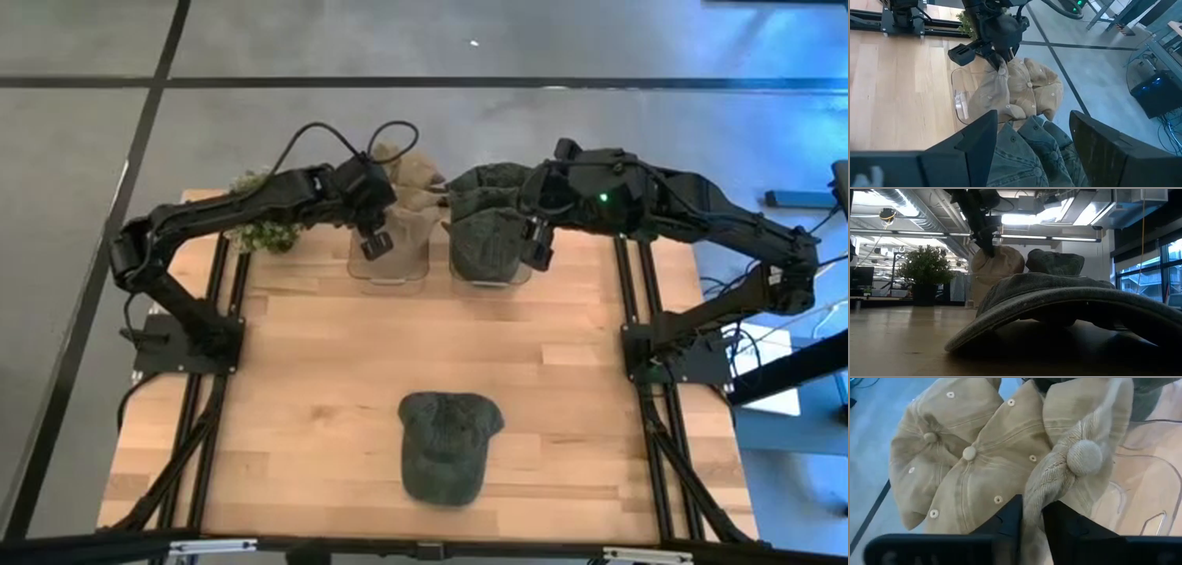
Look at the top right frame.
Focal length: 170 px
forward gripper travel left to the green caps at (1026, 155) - 15.0 cm
